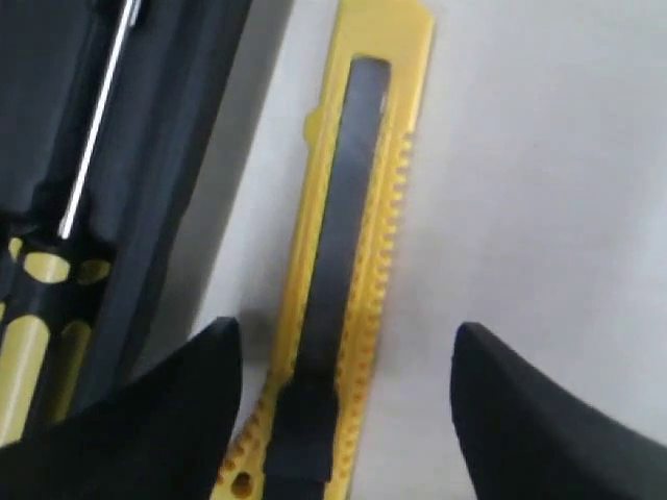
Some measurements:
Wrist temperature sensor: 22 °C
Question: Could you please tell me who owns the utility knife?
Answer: I'm afraid the photo can't tell me who owns it.

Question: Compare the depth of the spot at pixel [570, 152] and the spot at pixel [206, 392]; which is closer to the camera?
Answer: The spot at pixel [206, 392]

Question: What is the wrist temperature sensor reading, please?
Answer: 22 °C

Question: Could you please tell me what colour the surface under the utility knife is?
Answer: Light grey or off-white

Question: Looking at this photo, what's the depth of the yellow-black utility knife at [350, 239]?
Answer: ~12.4 centimetres

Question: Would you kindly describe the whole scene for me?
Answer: A yellow and black utility knife lies on a pale, plain surface, with two dark gripper fingers reaching in from the bottom edge. On the left is part of a black tray or case holding a tool with a thin metal shaft and a yellow and black handle.

